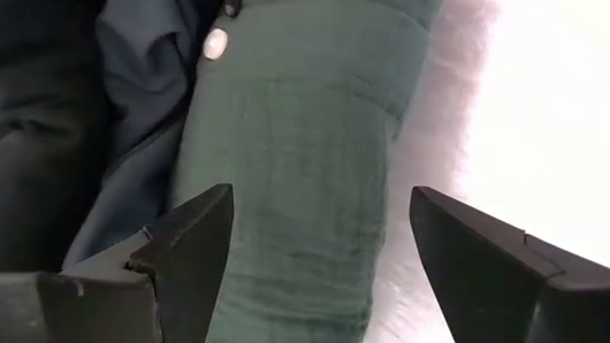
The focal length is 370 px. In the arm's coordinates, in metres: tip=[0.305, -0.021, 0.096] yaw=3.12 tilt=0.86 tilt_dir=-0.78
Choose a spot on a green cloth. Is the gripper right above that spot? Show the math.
Green cloth: pixel (302, 96)
Spot straight below the gripper: (357, 202)
Offset right in the image ≈ -0.013 m
Offset up in the image ≈ 0.037 m
Image right, in the arm's axes = (cos(yaw), sin(yaw)) = (cos(3.12), sin(3.12)) = (-1.000, 0.022)
Image up, in the arm's axes = (-sin(yaw), cos(yaw)) = (-0.022, -1.000)
Move = offset right × image right + offset up × image up = -0.013 × (-1.000, 0.022) + 0.037 × (-0.022, -1.000) = (0.012, -0.037) m
Goal = tip + move = (0.305, -0.021) + (0.012, -0.037) = (0.317, -0.058) m
Length of the move = √(0.012² + (-0.037)²) = 0.039 m
Lined up (within 0.02 m)? 0.039 ≥ 0.02, so no
